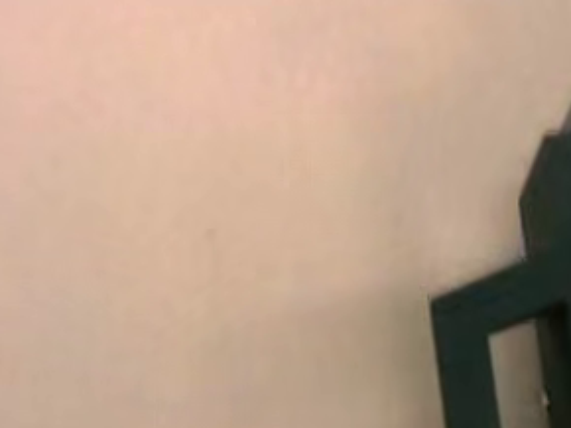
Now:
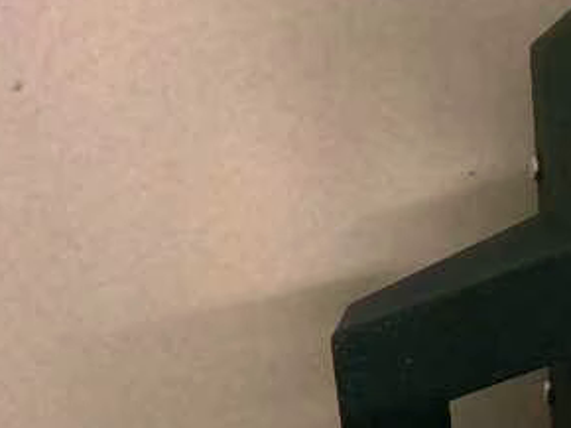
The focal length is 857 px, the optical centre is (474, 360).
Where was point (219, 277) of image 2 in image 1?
[347, 287]
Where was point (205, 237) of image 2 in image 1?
[340, 266]
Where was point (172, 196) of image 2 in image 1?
[323, 244]
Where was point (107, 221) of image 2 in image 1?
[286, 259]
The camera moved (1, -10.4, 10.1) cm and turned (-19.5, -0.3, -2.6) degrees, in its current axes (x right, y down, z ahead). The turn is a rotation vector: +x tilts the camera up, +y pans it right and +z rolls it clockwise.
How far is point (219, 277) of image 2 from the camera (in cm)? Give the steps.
Match in image 1: (347, 287)
Lens distortion: small
Without the rotation = (347, 287) rotated by (19.5, 0.3, 2.6) degrees = (351, -34)
Shift in y = -34 - 277 = -311 px
Pixels from centre = -34 - 360 = -394 px
Depth = (focal length · move down - pixels from centre · move ahead) / shift = (857 · (-10.4) - (-394) · 10.1) / (-311) = (-8912.8 - (-3979.4)) / (-311) = -4933.4 / (-311) = 15.9 cm
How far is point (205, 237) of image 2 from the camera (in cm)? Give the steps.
Match in image 1: (340, 266)
Lens distortion: small
Without the rotation = (340, 266) rotated by (19.5, 0.3, 2.6) degrees = (343, -60)
Shift in y = -60 - 237 = -297 px
Pixels from centre = -60 - 360 = -420 px
Depth = (focal length · move down - pixels from centre · move ahead) / shift = (857 · (-10.4) - (-420) · 10.1) / (-297) = (-8912.8 - (-4242)) / (-297) = -4670.8 / (-297) = 15.7 cm
